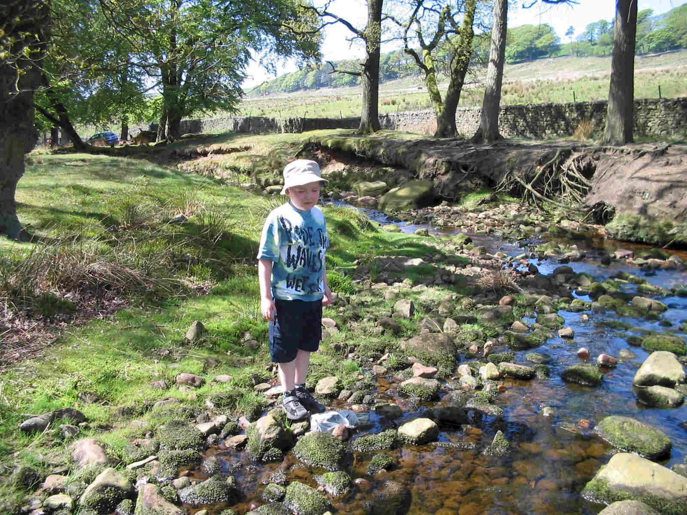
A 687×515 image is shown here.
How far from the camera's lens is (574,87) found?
51.0 meters

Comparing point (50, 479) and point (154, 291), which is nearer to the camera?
point (50, 479)

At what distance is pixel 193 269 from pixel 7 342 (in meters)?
2.57

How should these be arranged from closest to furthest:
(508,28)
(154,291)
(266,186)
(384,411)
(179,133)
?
(384,411), (154,291), (266,186), (508,28), (179,133)

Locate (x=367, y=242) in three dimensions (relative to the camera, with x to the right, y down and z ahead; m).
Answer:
(0.45, -0.28, 10.46)

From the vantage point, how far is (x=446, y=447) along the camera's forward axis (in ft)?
13.7

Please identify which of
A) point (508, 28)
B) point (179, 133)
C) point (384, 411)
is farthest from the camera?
point (179, 133)

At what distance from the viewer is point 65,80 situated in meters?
8.09

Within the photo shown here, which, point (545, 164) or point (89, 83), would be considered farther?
point (545, 164)

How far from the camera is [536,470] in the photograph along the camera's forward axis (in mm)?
3895

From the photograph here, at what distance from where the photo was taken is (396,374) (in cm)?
544

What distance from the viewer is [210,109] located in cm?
3081

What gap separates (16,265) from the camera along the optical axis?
570 cm

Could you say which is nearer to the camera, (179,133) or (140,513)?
(140,513)

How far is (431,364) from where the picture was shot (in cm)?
569

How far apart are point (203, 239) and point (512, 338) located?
433cm

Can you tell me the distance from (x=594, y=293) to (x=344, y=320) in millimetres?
4038

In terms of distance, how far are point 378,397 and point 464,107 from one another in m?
29.3

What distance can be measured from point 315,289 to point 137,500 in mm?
1865

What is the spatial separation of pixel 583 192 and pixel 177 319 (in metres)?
12.5

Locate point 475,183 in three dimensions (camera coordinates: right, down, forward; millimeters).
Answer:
(4188, -2336, 17641)

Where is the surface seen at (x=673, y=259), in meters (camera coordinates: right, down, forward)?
(6.21, 0.03, 10.48)

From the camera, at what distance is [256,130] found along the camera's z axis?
35.0 metres
